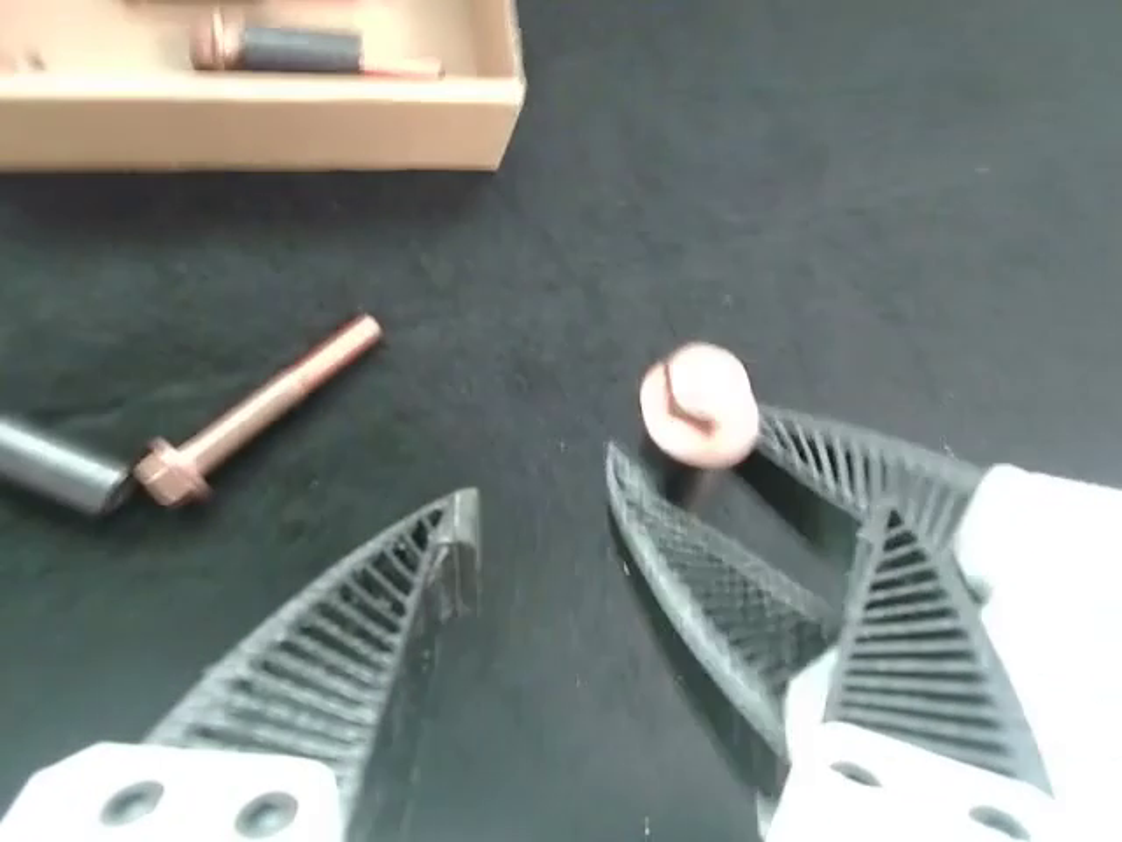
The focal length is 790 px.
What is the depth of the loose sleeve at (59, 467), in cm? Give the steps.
Actual size: about 1.4 cm
Edges: (47, 497), (70, 442)
Apparent size = sqrt((70 - 47)^2 + (497 - 442)^2) = 60 px
Distance from the camera = focal length * actual size / apparent size = 790 * 1.4 / 60 = 18.4 cm
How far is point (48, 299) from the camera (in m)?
0.203
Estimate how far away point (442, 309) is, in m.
0.221
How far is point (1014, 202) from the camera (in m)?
0.258
